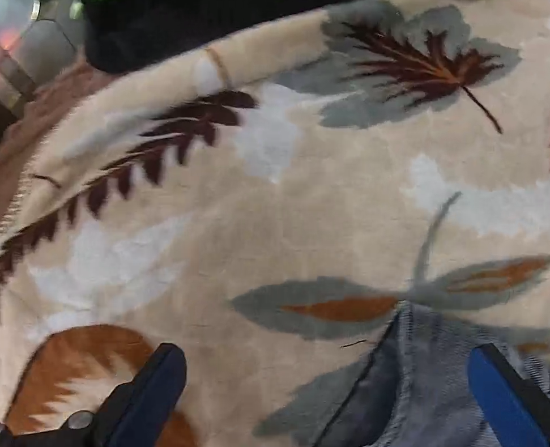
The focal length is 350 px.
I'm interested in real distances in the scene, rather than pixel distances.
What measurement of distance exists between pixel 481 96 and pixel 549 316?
0.138 meters

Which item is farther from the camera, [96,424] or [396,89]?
[396,89]

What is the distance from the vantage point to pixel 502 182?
0.156 m

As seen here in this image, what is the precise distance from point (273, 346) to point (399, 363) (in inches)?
2.23

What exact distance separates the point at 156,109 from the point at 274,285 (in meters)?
0.131

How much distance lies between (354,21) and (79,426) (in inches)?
9.57

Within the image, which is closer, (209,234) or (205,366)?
(205,366)

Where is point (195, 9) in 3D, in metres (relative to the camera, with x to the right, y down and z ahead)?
(-0.058, -0.144, 0.199)

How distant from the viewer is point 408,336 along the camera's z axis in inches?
5.46

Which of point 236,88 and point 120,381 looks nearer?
point 120,381

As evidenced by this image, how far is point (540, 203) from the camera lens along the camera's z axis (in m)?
0.147

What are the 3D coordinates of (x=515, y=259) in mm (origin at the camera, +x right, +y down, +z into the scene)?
(117, 16, 140)

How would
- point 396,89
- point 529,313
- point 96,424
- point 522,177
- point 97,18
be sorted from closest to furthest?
point 96,424
point 529,313
point 522,177
point 396,89
point 97,18

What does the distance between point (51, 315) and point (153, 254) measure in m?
0.075

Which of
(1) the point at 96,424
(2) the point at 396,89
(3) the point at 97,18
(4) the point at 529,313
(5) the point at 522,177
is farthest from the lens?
(3) the point at 97,18

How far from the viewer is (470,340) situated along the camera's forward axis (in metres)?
0.130

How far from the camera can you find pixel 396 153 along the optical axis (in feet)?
0.572

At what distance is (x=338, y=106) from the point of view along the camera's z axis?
0.629 feet

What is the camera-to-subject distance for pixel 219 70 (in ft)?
0.642

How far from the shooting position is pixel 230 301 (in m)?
0.159

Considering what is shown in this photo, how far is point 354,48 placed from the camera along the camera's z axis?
0.204 meters

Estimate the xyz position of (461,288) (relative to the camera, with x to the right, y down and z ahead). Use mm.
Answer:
(86, 29, 141)

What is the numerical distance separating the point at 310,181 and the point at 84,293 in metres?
0.136
